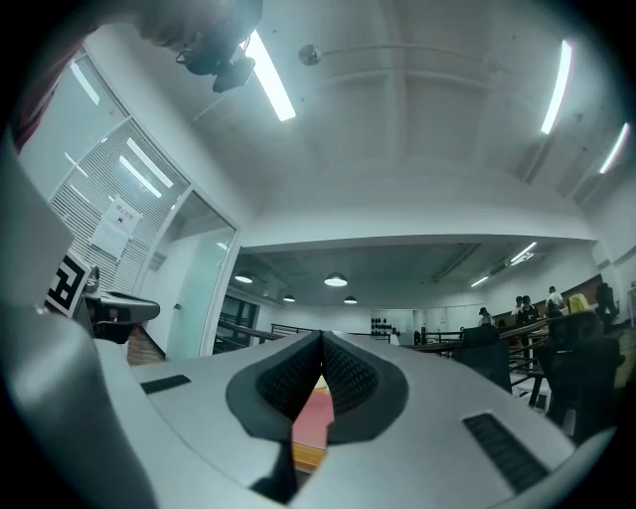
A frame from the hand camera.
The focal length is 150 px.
So how far away from us is pixel x=243, y=190 in this picture (m)? Leave out the unit. -> 2.35
From the viewpoint of this shot, is pixel x=415, y=303 under 10m away? -> yes
Distance from camera to pixel x=322, y=256 minus distance to pixel x=419, y=132: what is it (m)? Leave out the unit. -> 2.99
